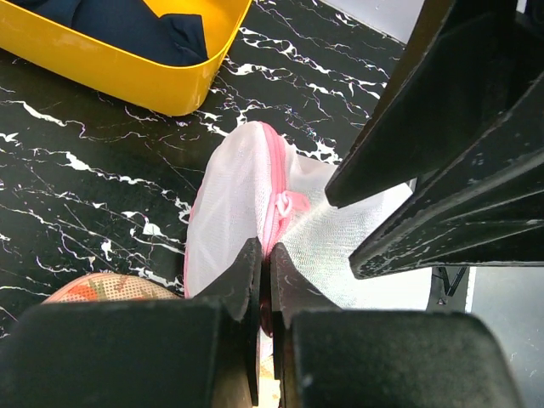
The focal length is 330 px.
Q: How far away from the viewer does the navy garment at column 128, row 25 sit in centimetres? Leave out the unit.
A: 36.6
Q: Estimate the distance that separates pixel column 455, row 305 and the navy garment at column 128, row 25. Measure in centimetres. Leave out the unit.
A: 53.0
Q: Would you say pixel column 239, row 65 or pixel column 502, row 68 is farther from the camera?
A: pixel column 239, row 65
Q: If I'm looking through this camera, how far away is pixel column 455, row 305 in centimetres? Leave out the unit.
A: 44.0
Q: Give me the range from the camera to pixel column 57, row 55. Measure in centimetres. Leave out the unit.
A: 32.1
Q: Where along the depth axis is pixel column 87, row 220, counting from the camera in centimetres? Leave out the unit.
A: 34.9
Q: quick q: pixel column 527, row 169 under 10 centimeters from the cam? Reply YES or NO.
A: YES
